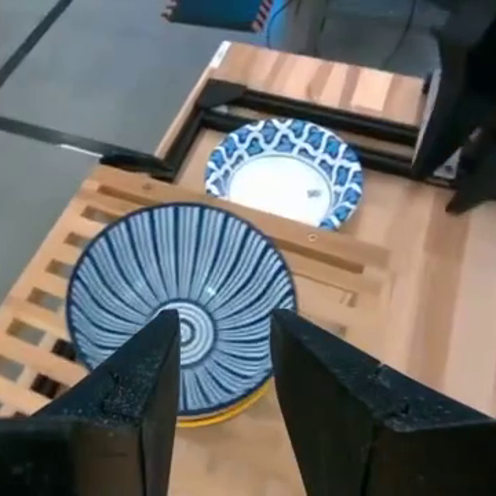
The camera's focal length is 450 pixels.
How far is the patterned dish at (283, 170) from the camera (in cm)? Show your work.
Real size ~ 18.2 cm
Edges: (217, 146), (361, 188)
Apparent size = sqrt((361 - 217)**2 + (188 - 146)**2) = 150 px
Depth = focal length * real size / apparent size = 450 * 18.2 / 150 = 54.6 cm
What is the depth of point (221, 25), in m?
2.181
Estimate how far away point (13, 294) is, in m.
0.338
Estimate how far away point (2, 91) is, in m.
2.070
